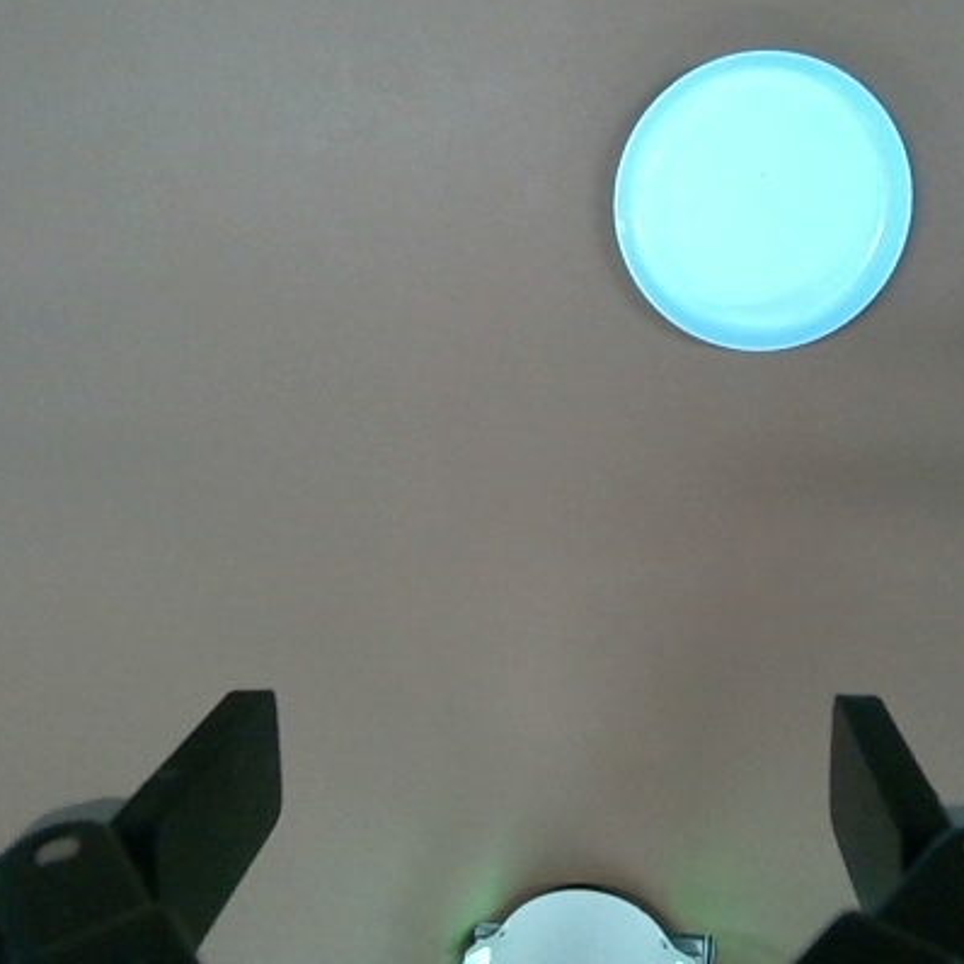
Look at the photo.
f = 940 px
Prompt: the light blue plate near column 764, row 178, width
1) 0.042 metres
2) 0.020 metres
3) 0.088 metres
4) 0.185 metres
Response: 4)

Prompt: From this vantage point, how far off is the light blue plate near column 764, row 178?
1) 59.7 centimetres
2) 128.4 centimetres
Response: 1)

